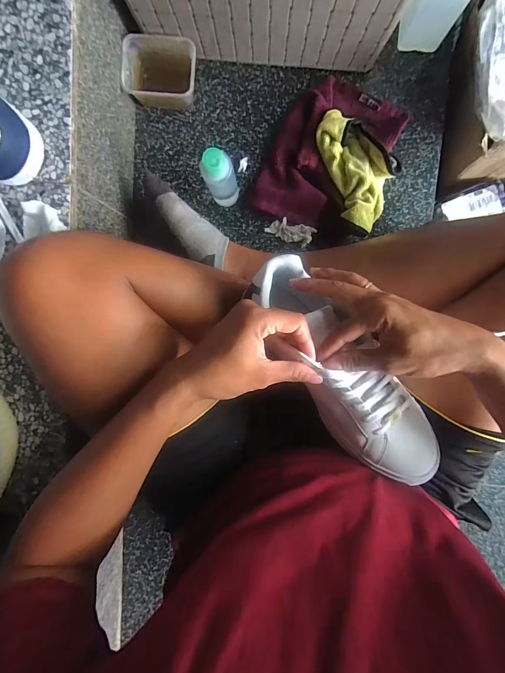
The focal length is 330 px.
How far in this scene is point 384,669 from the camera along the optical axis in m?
0.19

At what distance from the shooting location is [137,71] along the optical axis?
512 mm

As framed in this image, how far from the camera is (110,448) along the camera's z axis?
31.4cm

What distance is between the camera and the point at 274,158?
1.730 feet

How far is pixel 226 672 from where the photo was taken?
0.19 metres

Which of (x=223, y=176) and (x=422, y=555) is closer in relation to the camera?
(x=422, y=555)

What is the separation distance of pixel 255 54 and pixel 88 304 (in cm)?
47.0

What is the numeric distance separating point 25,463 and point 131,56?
1.958 feet

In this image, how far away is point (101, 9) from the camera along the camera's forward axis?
0.42 meters

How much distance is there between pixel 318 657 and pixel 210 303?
1.022 ft

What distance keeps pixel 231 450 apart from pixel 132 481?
12.7 cm

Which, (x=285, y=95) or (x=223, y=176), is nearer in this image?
(x=223, y=176)

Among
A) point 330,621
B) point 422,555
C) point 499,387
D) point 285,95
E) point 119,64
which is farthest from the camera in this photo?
point 285,95

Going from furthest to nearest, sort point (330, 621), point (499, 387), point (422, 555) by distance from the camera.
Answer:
point (499, 387), point (422, 555), point (330, 621)

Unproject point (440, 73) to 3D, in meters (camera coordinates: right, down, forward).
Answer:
(0.302, -0.422, 0.529)

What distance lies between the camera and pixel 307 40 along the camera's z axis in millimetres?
467

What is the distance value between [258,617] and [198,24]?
2.180ft

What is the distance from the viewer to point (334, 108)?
526 mm

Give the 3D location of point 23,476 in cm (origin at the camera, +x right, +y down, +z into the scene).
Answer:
(-29.7, 18.1, 42.8)

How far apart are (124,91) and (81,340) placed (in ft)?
1.36

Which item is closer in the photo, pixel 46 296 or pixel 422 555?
pixel 422 555

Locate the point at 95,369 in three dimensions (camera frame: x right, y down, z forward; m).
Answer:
(-0.154, 0.032, 0.325)

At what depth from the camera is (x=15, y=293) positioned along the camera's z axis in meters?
0.30
